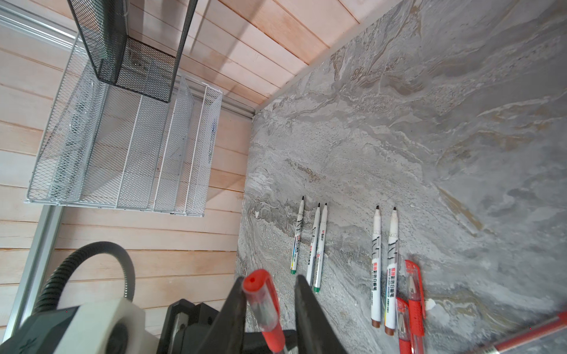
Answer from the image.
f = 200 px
What's the fingertip-to-target distance if the target is the slanted red pen at (264, 307)?

0.8 in.

